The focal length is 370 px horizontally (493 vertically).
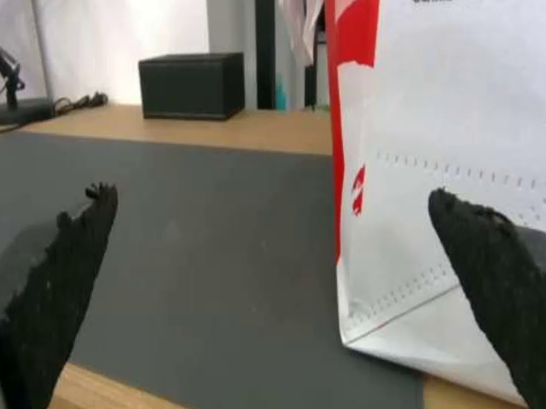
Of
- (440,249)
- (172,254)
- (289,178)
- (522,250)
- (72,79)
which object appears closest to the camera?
(522,250)

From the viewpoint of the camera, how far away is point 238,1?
3.175 ft

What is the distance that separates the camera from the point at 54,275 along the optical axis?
8.4 cm

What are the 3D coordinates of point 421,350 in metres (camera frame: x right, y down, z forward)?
(0.086, 0.064, 0.226)

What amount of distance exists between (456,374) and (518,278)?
0.480 ft

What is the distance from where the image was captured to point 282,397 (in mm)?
222

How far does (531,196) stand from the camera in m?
0.184

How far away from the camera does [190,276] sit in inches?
12.59

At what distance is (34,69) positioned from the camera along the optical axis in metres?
1.000

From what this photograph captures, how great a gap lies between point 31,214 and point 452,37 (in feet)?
1.482

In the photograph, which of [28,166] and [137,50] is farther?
[137,50]

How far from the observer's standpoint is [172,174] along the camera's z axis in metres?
0.518

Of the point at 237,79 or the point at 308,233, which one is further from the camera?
the point at 237,79

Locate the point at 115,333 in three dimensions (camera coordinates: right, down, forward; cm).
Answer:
(-11.6, 7.1, 26.5)

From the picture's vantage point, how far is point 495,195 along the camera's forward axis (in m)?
0.192

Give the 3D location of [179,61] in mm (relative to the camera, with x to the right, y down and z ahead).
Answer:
(-196, -224, 756)

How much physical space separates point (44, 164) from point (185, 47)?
1.380 feet

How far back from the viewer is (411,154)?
20.9 cm

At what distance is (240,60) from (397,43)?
649 millimetres

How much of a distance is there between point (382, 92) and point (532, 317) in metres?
0.136

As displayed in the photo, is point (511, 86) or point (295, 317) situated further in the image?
point (295, 317)

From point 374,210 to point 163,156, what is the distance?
16.97 inches

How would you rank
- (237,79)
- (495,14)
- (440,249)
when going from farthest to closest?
1. (237,79)
2. (440,249)
3. (495,14)
